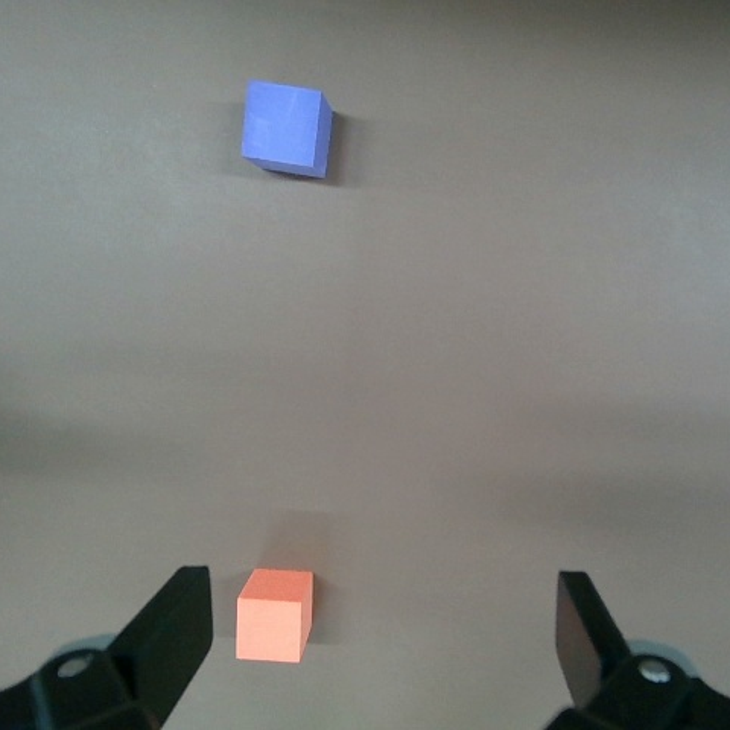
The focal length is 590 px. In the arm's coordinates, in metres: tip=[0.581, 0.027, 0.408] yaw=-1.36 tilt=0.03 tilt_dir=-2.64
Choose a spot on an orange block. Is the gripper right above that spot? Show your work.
Orange block: pixel (274, 616)
Where the gripper would land: (409, 369)
Error right in the picture ≈ -0.129 m
Error up in the picture ≈ -0.223 m
Picture right, in the arm's axes = (cos(yaw), sin(yaw)) = (cos(-1.36), sin(-1.36)) = (0.209, -0.978)
Picture up, in the arm's axes = (-sin(yaw), cos(yaw)) = (0.978, 0.209)
Move = error right × picture right + error up × picture up = -0.129 × (0.209, -0.978) + (-0.223) × (0.978, 0.209) = (-0.245, 0.080) m
New position = tip + move = (0.581, 0.027) + (-0.245, 0.080) = (0.336, 0.107) m
Distance to move = √((-0.245)² + 0.080²) = 0.258 m
Lined up (within 0.02 m)? 0.258 ≥ 0.02, so no
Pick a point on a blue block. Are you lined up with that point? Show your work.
Blue block: pixel (288, 117)
Where the gripper would land: (409, 369)
Error right in the picture ≈ -0.094 m
Error up in the picture ≈ 0.215 m
Picture right, in the arm's axes = (cos(yaw), sin(yaw)) = (cos(-1.36), sin(-1.36)) = (0.209, -0.978)
Picture up, in the arm's axes = (-sin(yaw), cos(yaw)) = (0.978, 0.209)
Move = error right × picture right + error up × picture up = -0.094 × (0.209, -0.978) + 0.215 × (0.978, 0.209) = (0.191, 0.137) m
New position = tip + move = (0.581, 0.027) + (0.191, 0.137) = (0.772, 0.164) m
Distance to move = √(0.191² + 0.137²) = 0.235 m
Lined up (within 0.02 m)? 0.235 ≥ 0.02, so no
